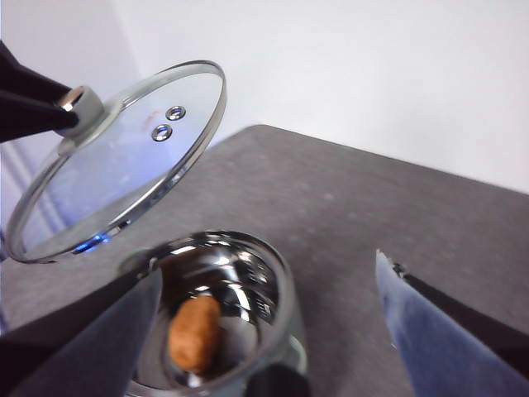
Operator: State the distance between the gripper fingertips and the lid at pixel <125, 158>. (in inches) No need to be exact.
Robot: About 8 in.
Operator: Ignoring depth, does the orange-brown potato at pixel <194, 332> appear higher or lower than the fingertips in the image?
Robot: Lower.
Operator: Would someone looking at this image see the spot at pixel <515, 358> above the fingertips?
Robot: No.
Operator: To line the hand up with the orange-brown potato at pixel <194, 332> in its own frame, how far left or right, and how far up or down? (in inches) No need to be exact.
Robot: Left 3 in, down 9 in.
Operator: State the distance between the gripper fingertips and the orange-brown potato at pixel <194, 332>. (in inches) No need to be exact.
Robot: About 13 in.
